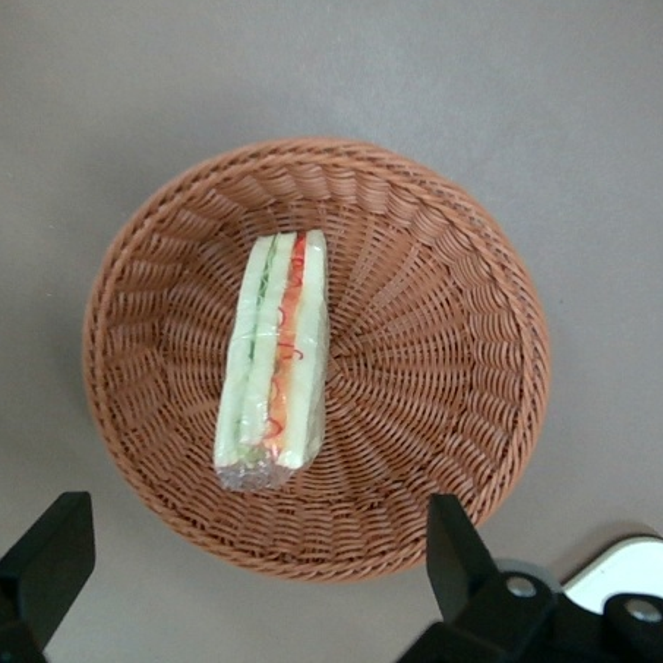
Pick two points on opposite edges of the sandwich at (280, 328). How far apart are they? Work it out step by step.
Actual size ≈ 15.4 cm
Edges: (264, 487), (290, 233)
Size in the image = √((290 - 264)² + (487 - 233)²) = 255 px
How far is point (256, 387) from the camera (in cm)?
30.3
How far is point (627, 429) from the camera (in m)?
0.398
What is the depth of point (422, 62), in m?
0.354
